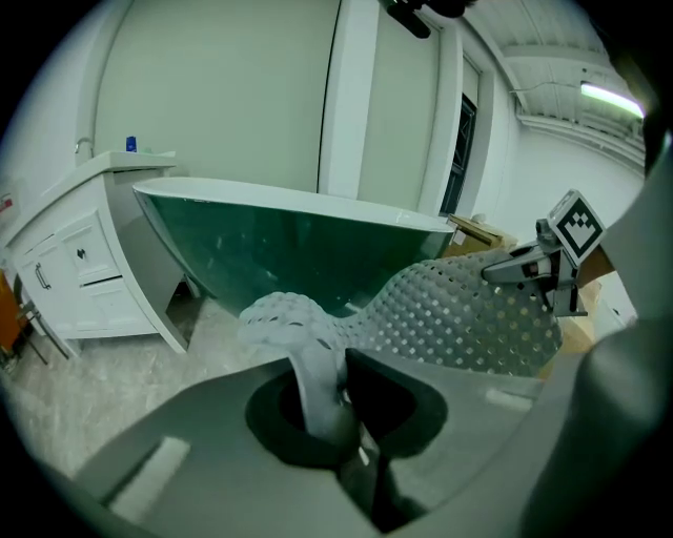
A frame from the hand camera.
Prompt: What distance is point x=465, y=203 from the camera at?
A. 150 centimeters
B. 82 centimeters
C. 276 centimeters
Response: A

Prompt: What distance is point x=213, y=343 from the camera at?
A. 27 centimeters
B. 57 centimeters
C. 245 centimeters
D. 118 centimeters
Response: B

Prompt: Work out which of point x=403, y=188 and point x=201, y=351 is closer to the camera.
A. point x=201, y=351
B. point x=403, y=188
Response: A

Prompt: How far back from the lens is point x=207, y=340?
A. 223 centimeters
B. 113 centimeters
C. 57 centimeters
Response: C

Prompt: Now find how far point x=265, y=133 is from point x=207, y=340.
A. 110 centimeters
B. 63 centimeters
Response: A

Prompt: Identify the one closer to the camera: point x=265, y=133 or point x=237, y=350.
A. point x=237, y=350
B. point x=265, y=133
Response: A

